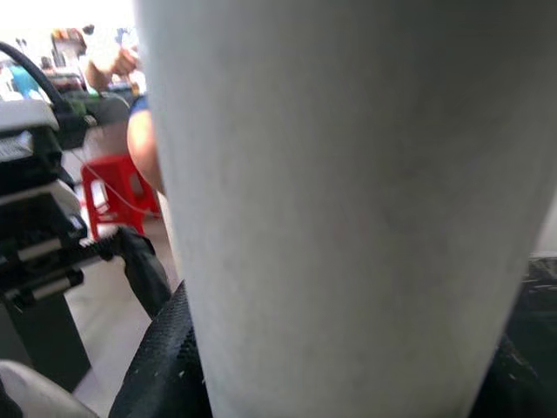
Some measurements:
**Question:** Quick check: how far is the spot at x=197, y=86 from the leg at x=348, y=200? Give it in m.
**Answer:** 0.03

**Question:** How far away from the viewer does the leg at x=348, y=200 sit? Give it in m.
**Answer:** 0.05

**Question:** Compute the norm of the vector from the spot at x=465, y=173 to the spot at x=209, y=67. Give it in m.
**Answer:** 0.04

